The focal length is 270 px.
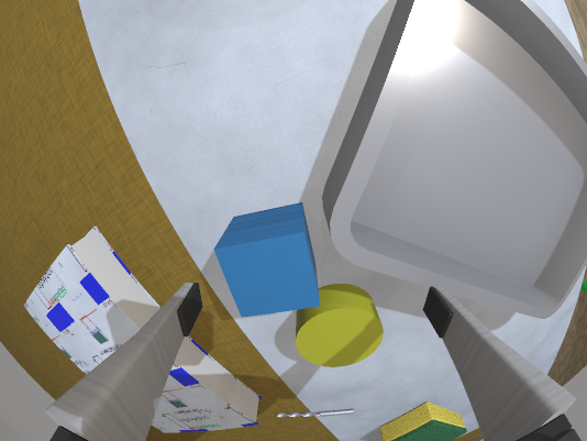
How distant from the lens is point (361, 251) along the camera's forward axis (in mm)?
100

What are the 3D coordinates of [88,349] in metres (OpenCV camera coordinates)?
(-0.156, 0.099, 0.144)

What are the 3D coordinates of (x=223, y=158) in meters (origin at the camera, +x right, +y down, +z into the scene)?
(-0.033, -0.029, 0.120)

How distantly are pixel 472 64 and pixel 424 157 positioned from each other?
0.058 m

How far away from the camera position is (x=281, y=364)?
0.172 metres

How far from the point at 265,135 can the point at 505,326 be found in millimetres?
237

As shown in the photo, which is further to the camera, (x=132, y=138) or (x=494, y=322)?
(x=494, y=322)

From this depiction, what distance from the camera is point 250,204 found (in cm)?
12.8

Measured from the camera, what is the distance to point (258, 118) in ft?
0.371

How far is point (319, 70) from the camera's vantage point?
0.344ft

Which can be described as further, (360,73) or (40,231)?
(40,231)

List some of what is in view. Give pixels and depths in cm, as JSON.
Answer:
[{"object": "cube", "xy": [269, 261], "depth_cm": 10.0}, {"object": "tray", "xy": [476, 146], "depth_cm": 11.1}, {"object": "cap", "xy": [339, 327], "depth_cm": 12.9}, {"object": "book", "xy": [111, 311], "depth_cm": 12.5}, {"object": "sponge", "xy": [422, 429], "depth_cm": 17.7}]

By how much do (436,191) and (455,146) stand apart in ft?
0.083

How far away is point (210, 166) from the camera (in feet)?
0.399

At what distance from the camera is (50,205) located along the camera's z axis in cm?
13.0

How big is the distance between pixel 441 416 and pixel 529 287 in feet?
0.513

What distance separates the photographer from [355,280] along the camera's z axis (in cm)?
14.4

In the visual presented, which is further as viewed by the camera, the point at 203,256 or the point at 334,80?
the point at 203,256
